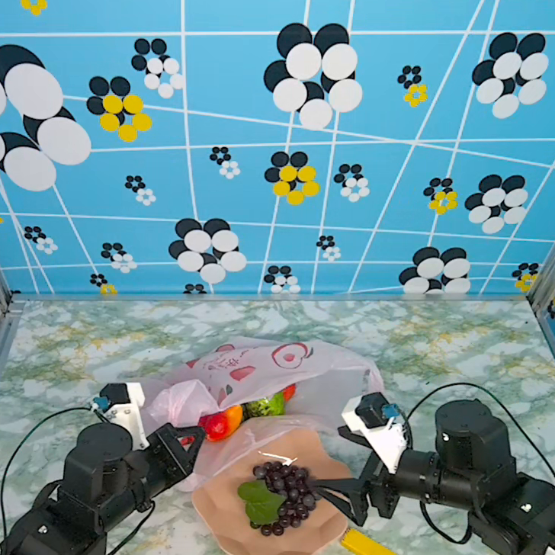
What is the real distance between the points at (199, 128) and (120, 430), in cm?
60.6
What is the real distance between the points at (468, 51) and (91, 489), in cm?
84.7
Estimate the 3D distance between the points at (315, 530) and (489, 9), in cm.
82.7
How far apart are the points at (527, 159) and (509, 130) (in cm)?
7.5
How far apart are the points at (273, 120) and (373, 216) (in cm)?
29.0
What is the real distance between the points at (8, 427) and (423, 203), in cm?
89.5
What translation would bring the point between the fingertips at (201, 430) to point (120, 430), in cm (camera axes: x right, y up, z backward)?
-7.6, 2.4, 16.6
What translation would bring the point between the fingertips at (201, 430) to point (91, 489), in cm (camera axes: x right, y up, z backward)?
-9.6, -2.7, 20.7
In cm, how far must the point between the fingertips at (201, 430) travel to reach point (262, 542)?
23.4
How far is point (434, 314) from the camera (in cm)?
119.8
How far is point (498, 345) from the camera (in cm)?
114.4
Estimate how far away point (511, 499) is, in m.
0.572
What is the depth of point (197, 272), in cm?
122.3
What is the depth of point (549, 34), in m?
0.857
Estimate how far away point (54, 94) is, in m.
0.922
